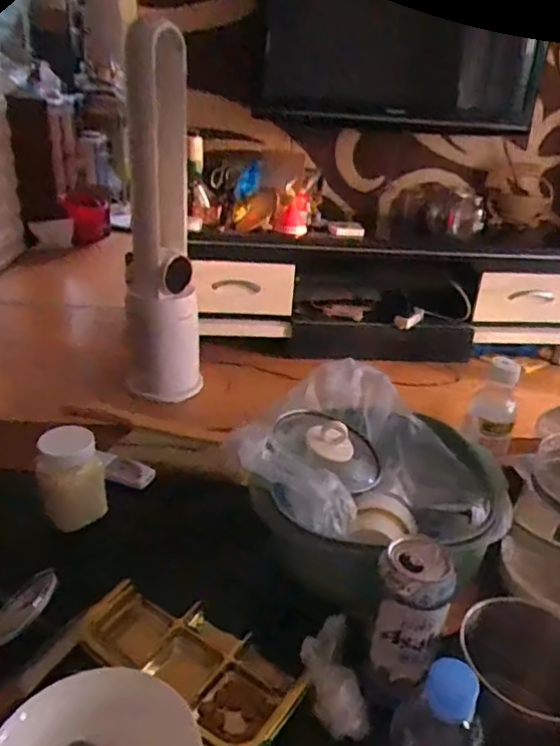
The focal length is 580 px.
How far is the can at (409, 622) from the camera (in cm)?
49.7
